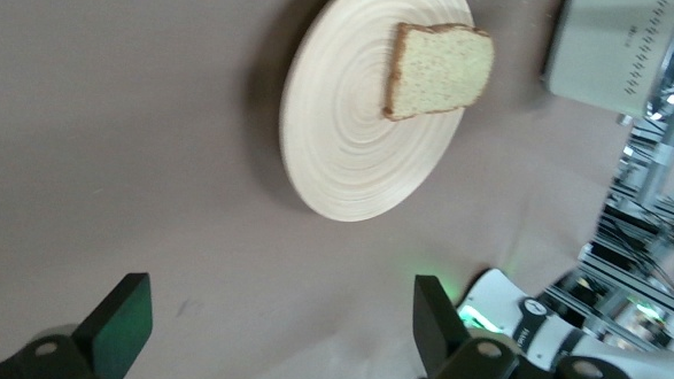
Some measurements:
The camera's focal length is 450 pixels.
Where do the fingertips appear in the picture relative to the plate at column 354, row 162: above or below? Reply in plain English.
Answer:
The fingertips appear below the plate at column 354, row 162 in the picture.
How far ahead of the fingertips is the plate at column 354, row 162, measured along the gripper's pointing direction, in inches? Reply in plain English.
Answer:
14.3 inches.
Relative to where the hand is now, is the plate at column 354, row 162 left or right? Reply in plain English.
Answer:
Easy: right.
